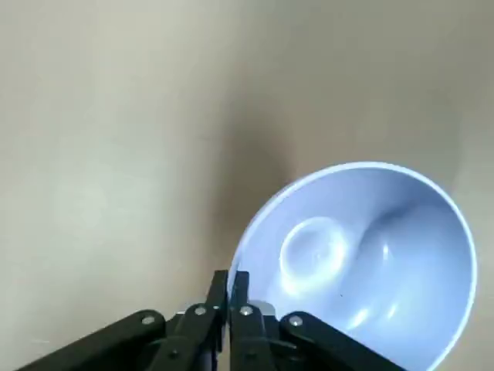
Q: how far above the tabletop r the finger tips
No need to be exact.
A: 4in
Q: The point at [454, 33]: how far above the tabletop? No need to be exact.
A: 0in
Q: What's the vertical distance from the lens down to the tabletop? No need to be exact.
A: 10in
